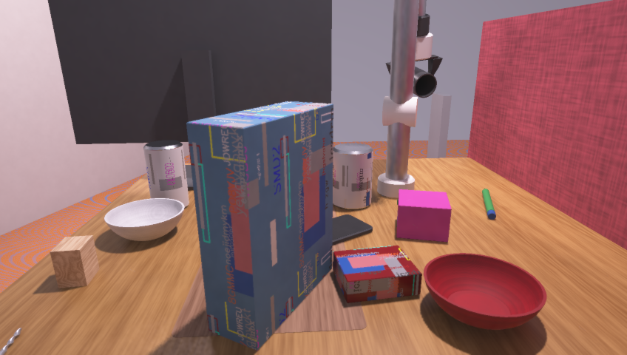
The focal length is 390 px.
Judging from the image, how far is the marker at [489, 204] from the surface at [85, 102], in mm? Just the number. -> 835
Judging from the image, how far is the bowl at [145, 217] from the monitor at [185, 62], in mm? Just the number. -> 330
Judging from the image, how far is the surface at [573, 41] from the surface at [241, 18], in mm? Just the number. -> 610
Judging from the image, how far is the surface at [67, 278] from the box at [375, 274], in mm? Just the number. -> 375
